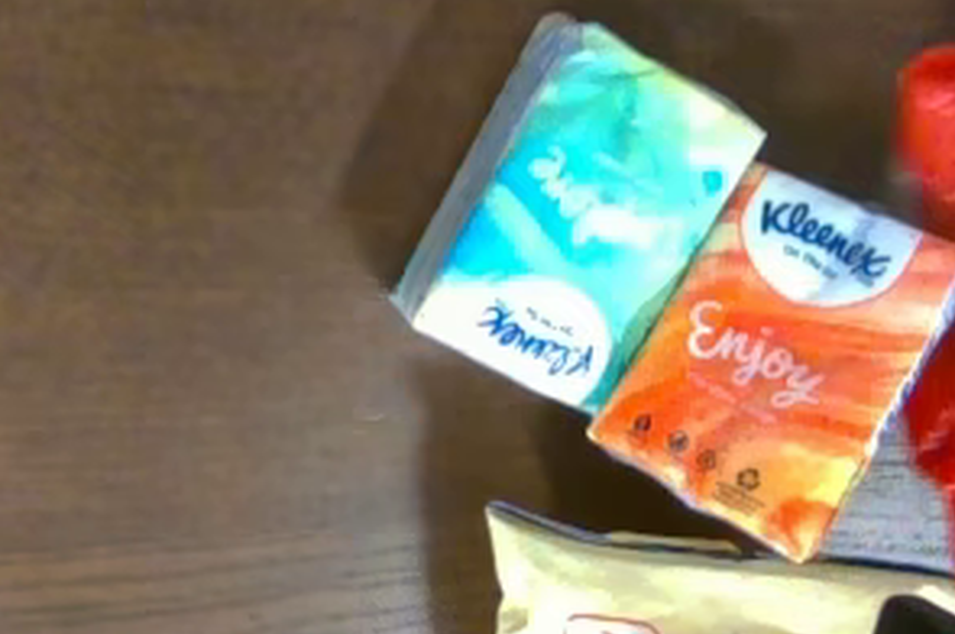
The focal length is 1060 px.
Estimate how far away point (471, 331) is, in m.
0.228
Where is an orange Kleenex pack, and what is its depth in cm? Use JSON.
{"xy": [817, 299], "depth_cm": 21.9}
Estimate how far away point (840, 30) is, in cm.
25.7
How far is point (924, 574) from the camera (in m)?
0.244
